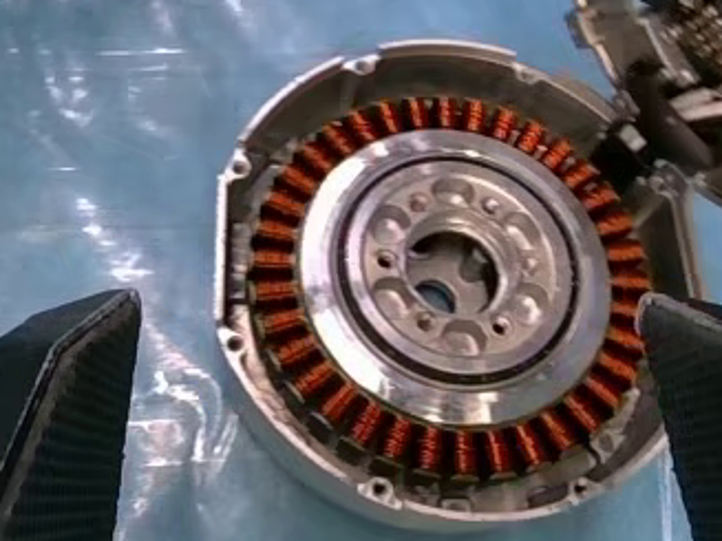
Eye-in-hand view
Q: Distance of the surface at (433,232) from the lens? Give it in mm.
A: 161 millimeters
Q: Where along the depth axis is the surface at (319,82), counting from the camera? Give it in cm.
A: 17 centimeters
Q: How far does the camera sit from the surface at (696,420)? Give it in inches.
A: 4 inches
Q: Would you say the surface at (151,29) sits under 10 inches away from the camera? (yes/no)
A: yes
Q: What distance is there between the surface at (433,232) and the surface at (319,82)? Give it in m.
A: 0.04 meters
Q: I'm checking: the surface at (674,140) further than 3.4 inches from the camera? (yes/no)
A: yes
